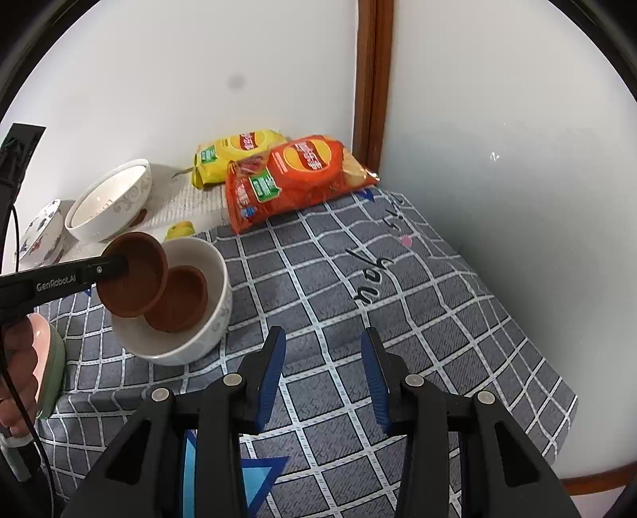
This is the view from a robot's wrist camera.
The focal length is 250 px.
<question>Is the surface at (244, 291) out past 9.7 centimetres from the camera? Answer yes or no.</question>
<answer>yes</answer>
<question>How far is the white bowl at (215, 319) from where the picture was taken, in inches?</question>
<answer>6.5 inches</answer>
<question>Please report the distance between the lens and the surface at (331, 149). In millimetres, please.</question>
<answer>305 millimetres</answer>
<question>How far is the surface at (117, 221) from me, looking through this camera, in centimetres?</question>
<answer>27.2 centimetres</answer>
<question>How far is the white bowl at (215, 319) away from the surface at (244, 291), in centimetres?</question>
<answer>7.6 centimetres</answer>
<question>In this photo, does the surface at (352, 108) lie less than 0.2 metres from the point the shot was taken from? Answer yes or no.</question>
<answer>no</answer>
